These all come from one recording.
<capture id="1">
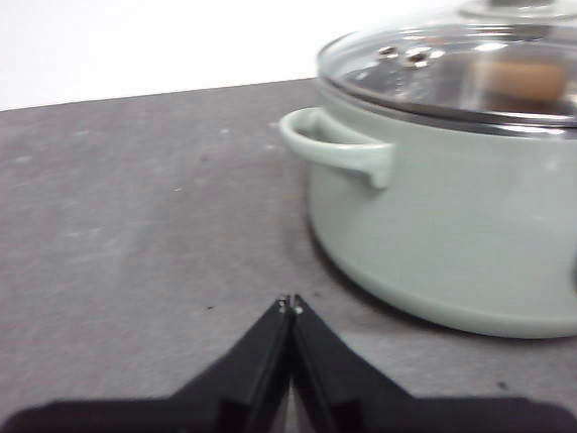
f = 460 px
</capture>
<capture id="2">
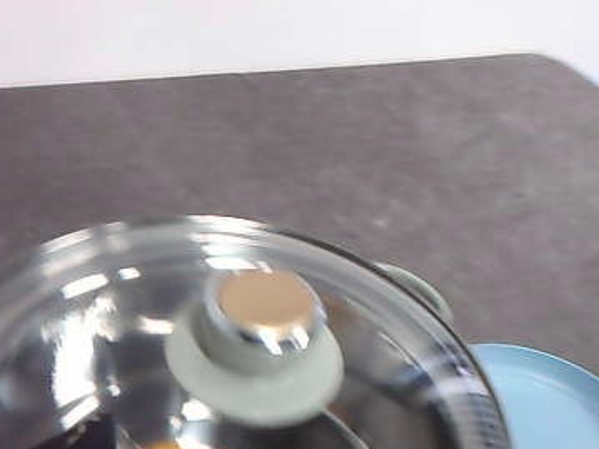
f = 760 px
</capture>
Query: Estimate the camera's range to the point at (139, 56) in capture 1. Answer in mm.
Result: 714 mm
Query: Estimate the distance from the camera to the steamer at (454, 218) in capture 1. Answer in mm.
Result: 221 mm
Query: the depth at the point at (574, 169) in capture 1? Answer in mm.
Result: 194 mm
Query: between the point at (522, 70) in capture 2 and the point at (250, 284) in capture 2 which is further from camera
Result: The point at (522, 70) in capture 2
